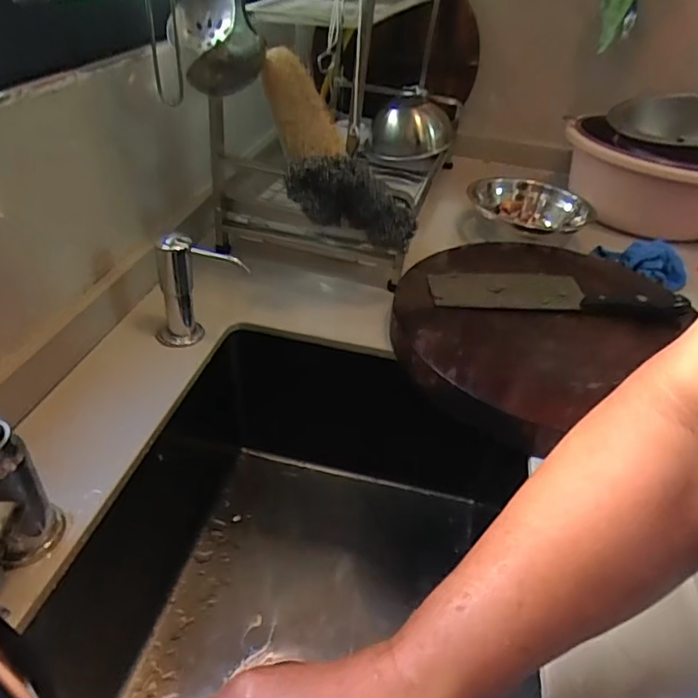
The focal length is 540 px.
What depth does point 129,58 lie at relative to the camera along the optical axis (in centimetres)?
55.5

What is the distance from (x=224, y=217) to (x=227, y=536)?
1.379 ft

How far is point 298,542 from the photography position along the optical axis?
670 mm

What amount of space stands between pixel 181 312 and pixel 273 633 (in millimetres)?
363

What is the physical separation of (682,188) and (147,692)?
101.3 cm

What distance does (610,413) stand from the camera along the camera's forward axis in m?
0.314

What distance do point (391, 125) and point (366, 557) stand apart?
2.488ft

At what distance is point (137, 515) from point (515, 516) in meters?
0.506

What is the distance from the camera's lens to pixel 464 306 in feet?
2.073

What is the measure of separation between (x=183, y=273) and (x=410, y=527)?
16.31 inches

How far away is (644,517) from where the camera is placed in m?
0.280

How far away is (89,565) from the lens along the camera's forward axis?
613 millimetres

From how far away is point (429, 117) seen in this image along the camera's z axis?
961 mm

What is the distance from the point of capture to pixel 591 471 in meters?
0.295

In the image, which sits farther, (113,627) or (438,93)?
(438,93)

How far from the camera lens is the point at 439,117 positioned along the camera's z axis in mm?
996

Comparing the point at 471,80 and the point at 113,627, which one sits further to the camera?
the point at 471,80

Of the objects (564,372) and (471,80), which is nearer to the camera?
(564,372)

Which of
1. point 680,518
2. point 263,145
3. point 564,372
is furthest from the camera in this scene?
point 263,145

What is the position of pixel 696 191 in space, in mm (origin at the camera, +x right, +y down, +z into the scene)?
(569, -258, 889)

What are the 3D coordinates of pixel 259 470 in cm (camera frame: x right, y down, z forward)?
(-12.4, 16.7, 74.5)

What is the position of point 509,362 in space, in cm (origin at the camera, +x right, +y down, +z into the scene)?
(16.2, 1.3, 54.8)

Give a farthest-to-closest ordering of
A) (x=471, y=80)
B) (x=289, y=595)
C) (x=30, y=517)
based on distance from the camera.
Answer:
(x=471, y=80) → (x=289, y=595) → (x=30, y=517)
